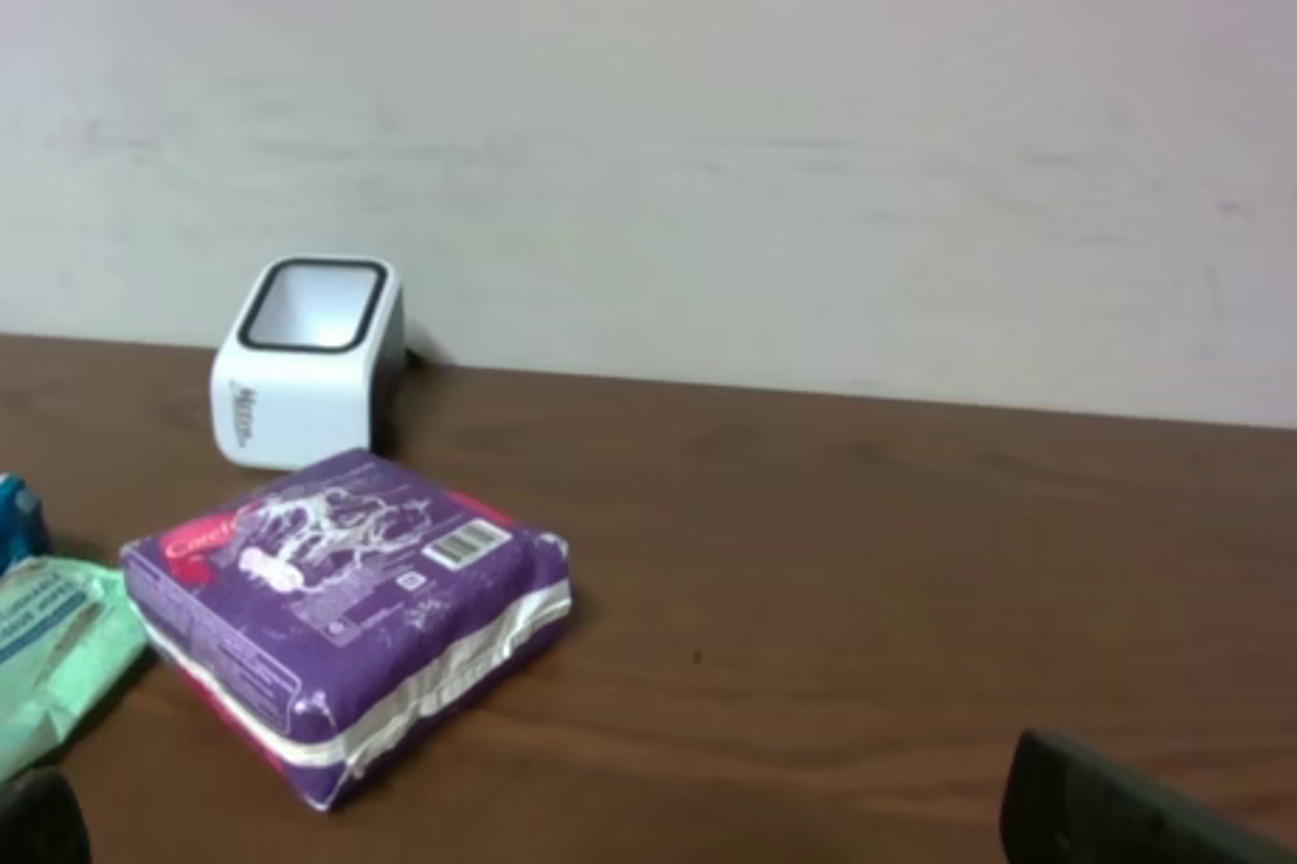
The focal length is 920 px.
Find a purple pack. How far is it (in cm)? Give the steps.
Position in the image: (350, 598)
Edges: (203, 694), (467, 497)
Span in pixels = √((467 − 203)² + (694 − 497)²) = 329 px
Physical span ≈ 11.9 cm
Distance = focal length × physical span ÷ span in pixels = 920 × 11.9 ÷ 329 = 33.3 cm
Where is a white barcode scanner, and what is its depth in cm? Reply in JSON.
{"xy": [308, 372], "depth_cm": 46.8}
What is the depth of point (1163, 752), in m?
0.326
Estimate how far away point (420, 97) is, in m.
0.541
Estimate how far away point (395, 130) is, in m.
0.553
